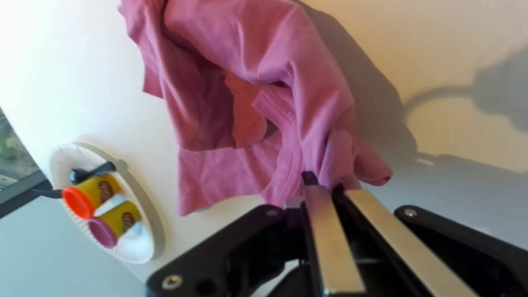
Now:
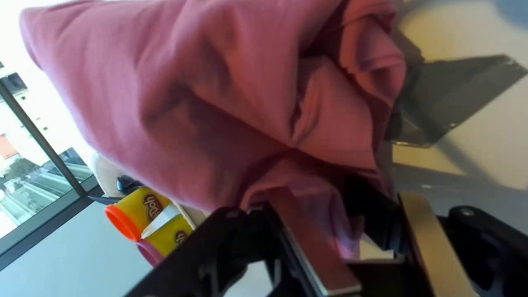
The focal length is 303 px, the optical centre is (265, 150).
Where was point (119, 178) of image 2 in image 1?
[74, 170]
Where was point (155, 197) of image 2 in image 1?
[109, 184]
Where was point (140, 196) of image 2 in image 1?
[96, 182]
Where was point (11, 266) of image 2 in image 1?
out of view
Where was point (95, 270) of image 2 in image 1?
[1, 289]
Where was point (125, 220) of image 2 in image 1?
[83, 199]
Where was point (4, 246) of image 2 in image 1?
out of view
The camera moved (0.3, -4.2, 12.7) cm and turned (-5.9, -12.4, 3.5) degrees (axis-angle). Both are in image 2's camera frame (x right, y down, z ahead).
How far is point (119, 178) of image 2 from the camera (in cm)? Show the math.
Match in image 1: (74, 170)
Lens distortion: small
With the camera's turn undone = (74, 170) rotated by (5.9, 12.4, -3.5) degrees = (157, 147)
Shift in x = 157 - 119 = 38 px
Pixels from centre = 157 - 265 = -108 px
Depth = (focal length · move right - pixels from centre · move ahead) / shift = (303 · 0.3 - (-108) · 12.7) / 38 = (90.9 - (-1371.6)) / 38 = 1462.5 / 38 = 38.5 cm
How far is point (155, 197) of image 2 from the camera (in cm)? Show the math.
Match in image 1: (109, 184)
Lens distortion: small
With the camera's turn undone = (109, 184) rotated by (5.9, 12.4, -3.5) degrees = (187, 158)
Shift in y = 158 - 197 = -39 px
Pixels from centre = 158 - 150 = 8 px
Depth = (focal length · move down - pixels from centre · move ahead) / shift = (303 · (-4.2) - 8 · 12.7) / (-39) = (-1272.6 - 101.6) / (-39) = -1374.2 / (-39) = 35.2 cm
